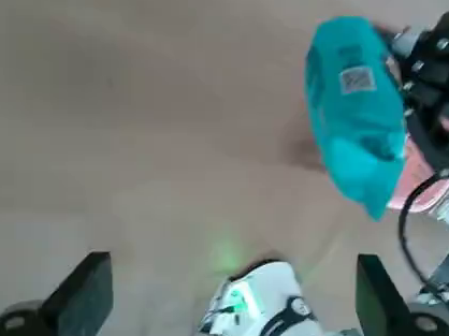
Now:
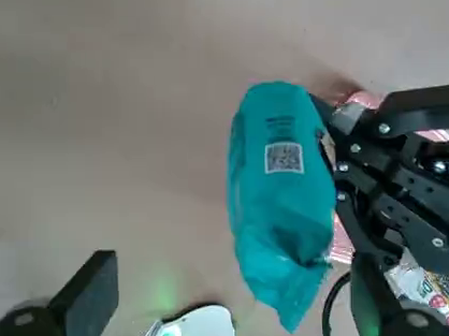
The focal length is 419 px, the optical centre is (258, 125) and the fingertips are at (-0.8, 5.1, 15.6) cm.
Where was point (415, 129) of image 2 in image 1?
out of view
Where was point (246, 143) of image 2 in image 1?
[323, 71]
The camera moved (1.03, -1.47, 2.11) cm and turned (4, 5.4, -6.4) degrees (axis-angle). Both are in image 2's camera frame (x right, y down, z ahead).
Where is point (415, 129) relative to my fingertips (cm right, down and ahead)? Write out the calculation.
In image 1: out of view, so can't triangulate
Estimated depth ≈ 19.9 cm
Right of the camera = (x − centre x) × depth ÷ focal length = (415 − 258) × 19.9 ÷ 419 = 7.5 cm
Down from the camera = (y − centre y) × depth ÷ focal length = (129 − 125) × 19.9 ÷ 419 = 0.2 cm
From the fingertips = (right, down, depth) − fingertips = (7.5, 0.2, 19.9) − (-0.8, 5.1, 15.6) = (8.3, -4.9, 4.3) cm
Between the fingers? no
